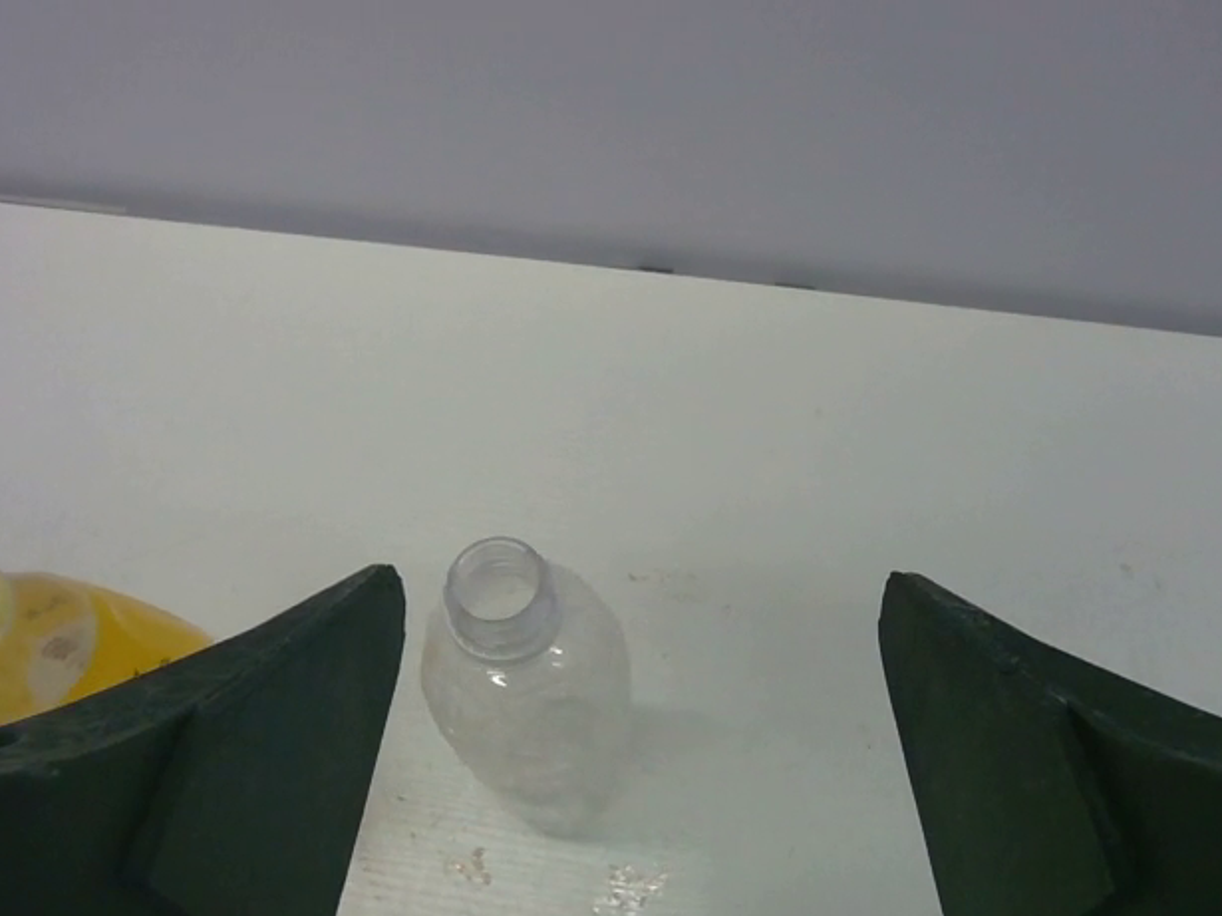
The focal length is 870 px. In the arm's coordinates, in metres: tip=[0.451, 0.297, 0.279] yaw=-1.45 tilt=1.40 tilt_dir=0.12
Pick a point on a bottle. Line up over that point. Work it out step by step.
Bottle: pixel (525, 654)
Going straight down, the gripper lands at: (638, 824)
Offset right in the image ≈ -0.031 m
Offset up in the image ≈ 0.017 m
Image right, in the arm's axes = (cos(yaw), sin(yaw)) = (cos(-1.45), sin(-1.45)) = (0.121, -0.993)
Image up, in the arm's axes = (-sin(yaw), cos(yaw)) = (0.993, 0.121)
Move = offset right * image right + offset up * image up = -0.031 * (0.121, -0.993) + 0.017 * (0.993, 0.121) = (0.013, 0.033) m
Goal = tip + move = (0.451, 0.297) + (0.013, 0.033) = (0.464, 0.330) m
Length of the move = sqrt(0.013^2 + 0.033^2) = 0.035 m
Lined up already (within 0.02 m)? 0.035 >= 0.02, so no
